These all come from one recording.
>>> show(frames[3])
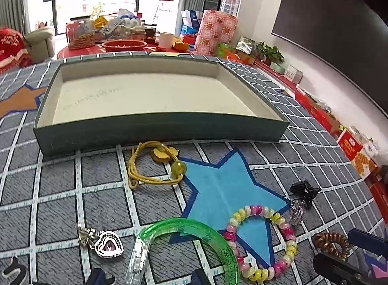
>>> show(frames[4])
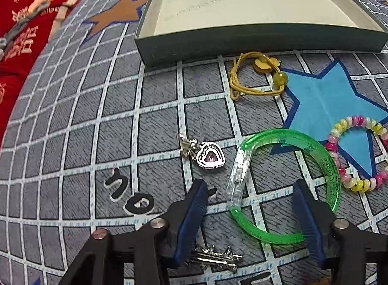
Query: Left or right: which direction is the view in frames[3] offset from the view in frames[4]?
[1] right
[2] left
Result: [1]
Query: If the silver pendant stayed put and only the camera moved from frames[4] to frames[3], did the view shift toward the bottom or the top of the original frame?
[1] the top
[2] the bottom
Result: [1]
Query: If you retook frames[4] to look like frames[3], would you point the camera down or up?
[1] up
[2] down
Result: [1]
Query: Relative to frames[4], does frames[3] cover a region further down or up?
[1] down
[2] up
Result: [2]
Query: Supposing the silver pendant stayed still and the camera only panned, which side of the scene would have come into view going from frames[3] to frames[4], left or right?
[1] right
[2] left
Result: [2]
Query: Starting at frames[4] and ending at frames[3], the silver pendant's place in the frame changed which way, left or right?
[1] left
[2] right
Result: [1]
